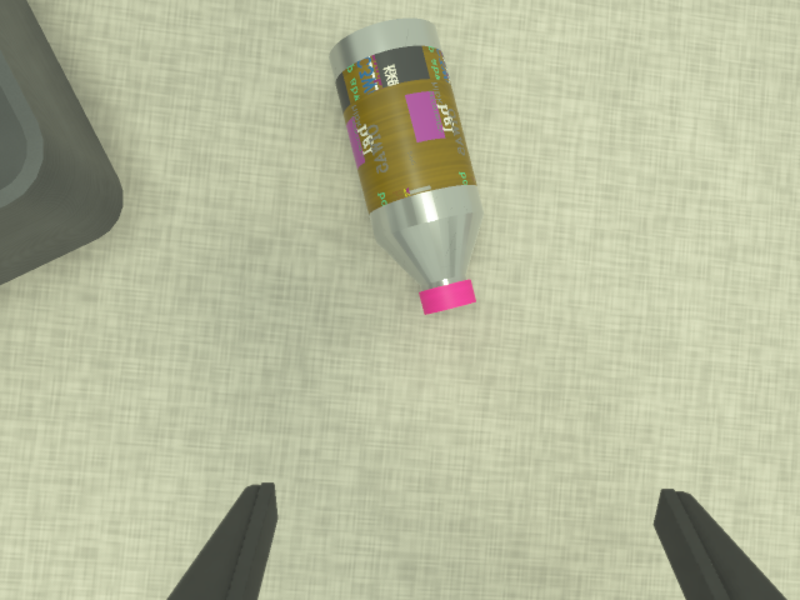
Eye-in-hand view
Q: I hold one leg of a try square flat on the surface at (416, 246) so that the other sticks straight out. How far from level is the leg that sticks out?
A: 46 degrees.
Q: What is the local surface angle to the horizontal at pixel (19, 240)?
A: 90 degrees.
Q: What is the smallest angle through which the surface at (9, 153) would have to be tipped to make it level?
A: 0 degrees.
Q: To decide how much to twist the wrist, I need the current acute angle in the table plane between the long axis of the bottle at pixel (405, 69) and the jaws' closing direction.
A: 75 degrees.
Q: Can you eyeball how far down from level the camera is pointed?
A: 84 degrees.
